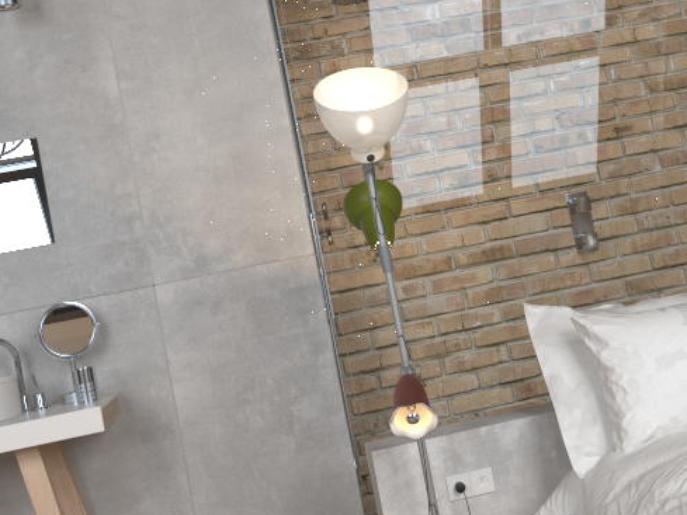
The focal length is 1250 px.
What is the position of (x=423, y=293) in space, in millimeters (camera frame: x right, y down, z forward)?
(252, 113, 3924)

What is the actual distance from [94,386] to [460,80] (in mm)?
1552

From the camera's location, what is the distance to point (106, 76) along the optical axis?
4.48m

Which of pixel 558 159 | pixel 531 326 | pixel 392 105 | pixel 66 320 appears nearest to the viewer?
pixel 392 105

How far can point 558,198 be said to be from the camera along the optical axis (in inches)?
156

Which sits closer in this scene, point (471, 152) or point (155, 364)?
point (471, 152)

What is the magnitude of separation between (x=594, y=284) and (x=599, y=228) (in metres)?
0.18

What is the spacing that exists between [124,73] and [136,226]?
1.81ft

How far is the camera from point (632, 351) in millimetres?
3401

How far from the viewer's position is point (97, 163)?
4.47 meters

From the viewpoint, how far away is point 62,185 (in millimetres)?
4463

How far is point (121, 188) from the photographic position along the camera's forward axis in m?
4.48

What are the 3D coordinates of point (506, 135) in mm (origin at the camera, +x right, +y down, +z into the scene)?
(522, -391, 3955)

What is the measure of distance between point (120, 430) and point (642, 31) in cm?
225

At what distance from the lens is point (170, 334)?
14.7 feet

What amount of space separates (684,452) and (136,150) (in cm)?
226

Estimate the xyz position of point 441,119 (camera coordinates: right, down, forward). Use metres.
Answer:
(0.31, -0.44, 3.94)

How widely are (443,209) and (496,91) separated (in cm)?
42

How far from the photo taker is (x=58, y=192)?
4.46 meters

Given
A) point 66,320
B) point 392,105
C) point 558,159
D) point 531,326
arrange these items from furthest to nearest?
point 66,320 → point 558,159 → point 531,326 → point 392,105

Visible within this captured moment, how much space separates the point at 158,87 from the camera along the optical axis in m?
4.50

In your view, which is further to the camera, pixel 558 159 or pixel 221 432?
pixel 221 432

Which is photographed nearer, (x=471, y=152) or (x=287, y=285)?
(x=471, y=152)
